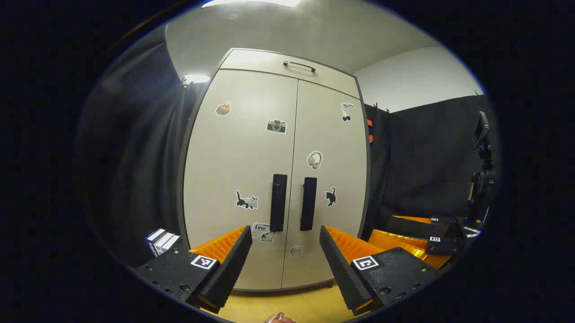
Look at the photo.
Q1. How far is the surface at (360, 79) away from the surface at (393, 141)? (in millimeters)
A1. The 3D distance between the surface at (360, 79) and the surface at (393, 141) comes to 1270 mm.

Q2. What distance separates the surface at (393, 141) from the camera? (in millimeters)
A2. The camera depth at the surface at (393, 141) is 1034 mm.

Q3. Compare the depth of the surface at (234, 214) and the surface at (286, 115); which is closer to the camera?
A3. Of the surface at (234, 214) and the surface at (286, 115), the shallower in depth is the surface at (234, 214).

Q4. How far away from the viewer does the surface at (360, 79) sit? (in millimeters)
A4. Judging by eye, the surface at (360, 79) is 1551 mm from the camera.

Q5. Distance of the surface at (267, 77) from the lens? (in millimeters)
A5. The surface at (267, 77) has a depth from the camera of 349 mm.

